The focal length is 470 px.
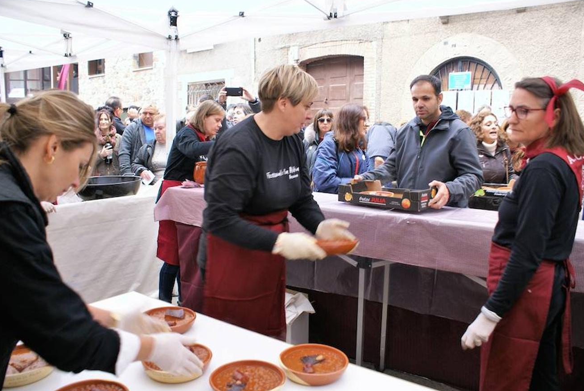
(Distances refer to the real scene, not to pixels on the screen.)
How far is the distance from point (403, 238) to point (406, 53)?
6.16m

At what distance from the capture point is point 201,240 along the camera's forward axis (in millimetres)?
1923

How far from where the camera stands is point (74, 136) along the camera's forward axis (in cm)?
102

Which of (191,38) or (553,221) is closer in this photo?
(553,221)

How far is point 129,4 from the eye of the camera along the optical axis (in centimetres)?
461

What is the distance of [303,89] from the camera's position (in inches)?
69.7

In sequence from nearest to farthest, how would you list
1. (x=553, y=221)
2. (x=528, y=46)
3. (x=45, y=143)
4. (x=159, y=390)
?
(x=45, y=143)
(x=159, y=390)
(x=553, y=221)
(x=528, y=46)

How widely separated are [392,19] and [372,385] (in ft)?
11.7

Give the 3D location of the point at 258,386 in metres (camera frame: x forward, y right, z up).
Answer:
(1.23, -0.09, -0.50)

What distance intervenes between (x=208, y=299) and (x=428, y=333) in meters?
1.45

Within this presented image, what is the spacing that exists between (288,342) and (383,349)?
0.60m

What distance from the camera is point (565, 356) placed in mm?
1742

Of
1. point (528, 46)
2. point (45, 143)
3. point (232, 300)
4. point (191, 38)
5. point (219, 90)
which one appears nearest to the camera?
point (45, 143)

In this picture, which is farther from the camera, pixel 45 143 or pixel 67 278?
pixel 67 278

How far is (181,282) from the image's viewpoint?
11.3ft

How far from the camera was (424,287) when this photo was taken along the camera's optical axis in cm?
263

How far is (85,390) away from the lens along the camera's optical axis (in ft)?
3.99

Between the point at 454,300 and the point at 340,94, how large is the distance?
6.83 meters

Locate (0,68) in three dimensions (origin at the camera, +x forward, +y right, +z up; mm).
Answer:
(7450, -4648, 2018)

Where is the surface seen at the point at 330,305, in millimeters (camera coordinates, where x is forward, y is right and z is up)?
(3059, 252, -722)

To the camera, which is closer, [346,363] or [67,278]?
[346,363]

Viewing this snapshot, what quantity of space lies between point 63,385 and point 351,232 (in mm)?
1578

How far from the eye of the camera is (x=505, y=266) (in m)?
1.70
